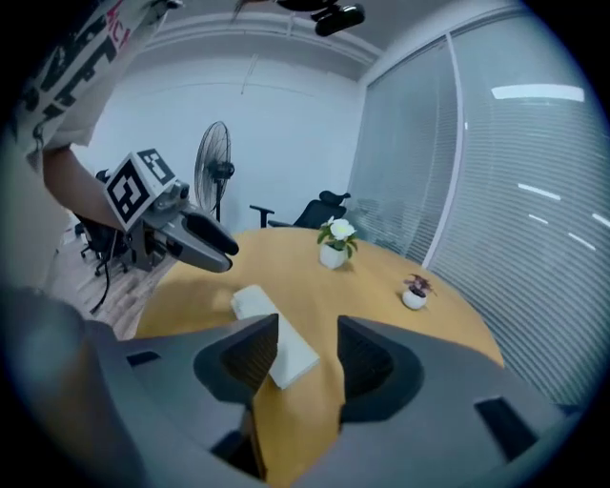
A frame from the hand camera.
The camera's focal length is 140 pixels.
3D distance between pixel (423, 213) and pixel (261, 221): 131 cm
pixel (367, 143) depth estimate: 119 cm
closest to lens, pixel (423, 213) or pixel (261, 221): pixel (423, 213)
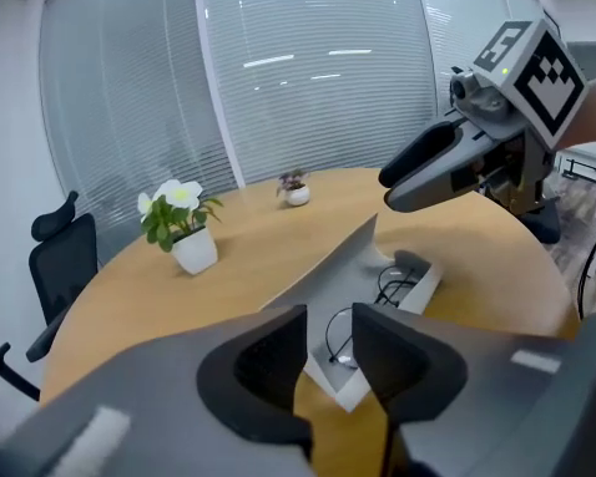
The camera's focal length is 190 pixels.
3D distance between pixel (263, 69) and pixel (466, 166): 88 cm
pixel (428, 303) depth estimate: 16 cm
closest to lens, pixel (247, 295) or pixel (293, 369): pixel (293, 369)
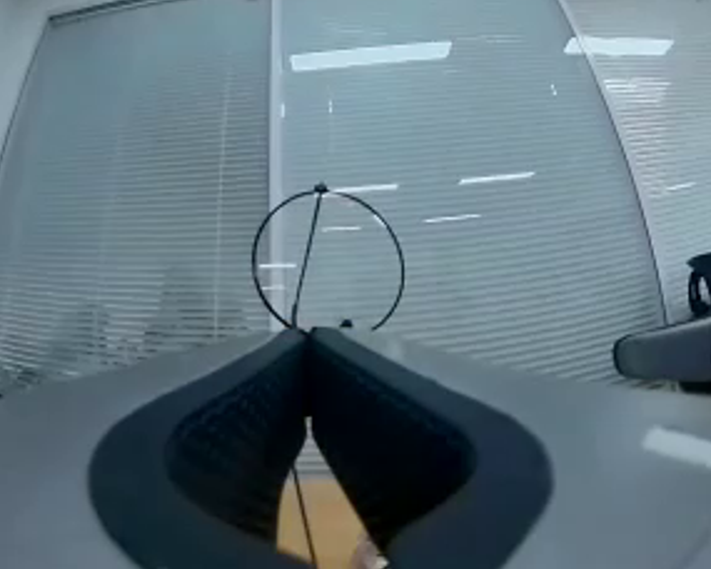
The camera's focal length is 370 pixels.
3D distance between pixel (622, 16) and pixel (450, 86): 91 cm
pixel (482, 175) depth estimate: 105 cm
